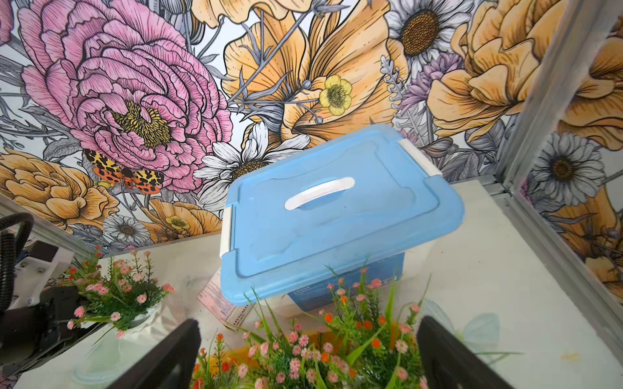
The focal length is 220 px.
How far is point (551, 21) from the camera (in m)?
0.327
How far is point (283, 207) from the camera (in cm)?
33.8
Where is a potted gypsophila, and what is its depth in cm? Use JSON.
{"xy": [120, 295], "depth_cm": 32.4}
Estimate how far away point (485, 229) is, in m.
0.417
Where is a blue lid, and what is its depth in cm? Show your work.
Position in the image: (384, 207)
Edges: (221, 250), (436, 169)
Span in the image = sqrt((436 - 221)^2 + (250 - 169)^2) = 230 px
Physical span: about 32.2 cm
Distance from the camera = focal length * physical span / span in the image = 220 * 32.2 / 230 = 30.8 cm
